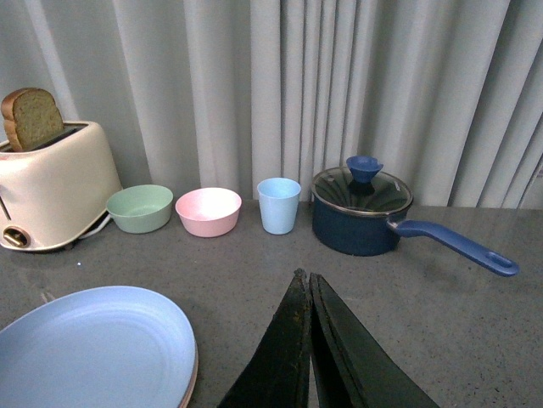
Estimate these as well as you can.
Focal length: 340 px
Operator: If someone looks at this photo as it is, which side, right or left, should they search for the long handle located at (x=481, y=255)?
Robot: Right.
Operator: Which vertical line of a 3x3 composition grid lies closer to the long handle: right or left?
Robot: Right.
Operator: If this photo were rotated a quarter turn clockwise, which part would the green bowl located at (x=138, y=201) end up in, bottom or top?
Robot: Top.
